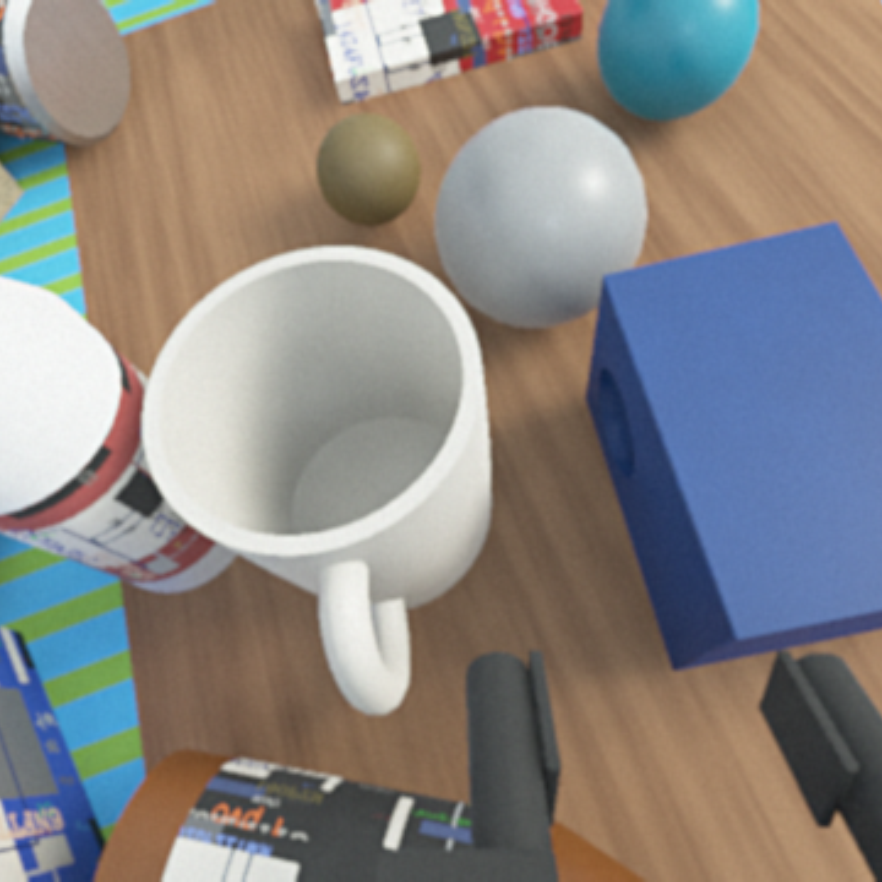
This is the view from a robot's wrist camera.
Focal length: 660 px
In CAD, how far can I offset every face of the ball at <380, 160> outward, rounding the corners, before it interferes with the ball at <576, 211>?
24 mm

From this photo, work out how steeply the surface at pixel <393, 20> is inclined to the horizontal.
0°

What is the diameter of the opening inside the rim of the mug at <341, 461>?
68 mm

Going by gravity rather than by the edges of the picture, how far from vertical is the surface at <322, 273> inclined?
2°

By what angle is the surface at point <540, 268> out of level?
64°

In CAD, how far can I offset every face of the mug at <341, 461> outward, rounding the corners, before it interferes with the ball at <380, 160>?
72 mm

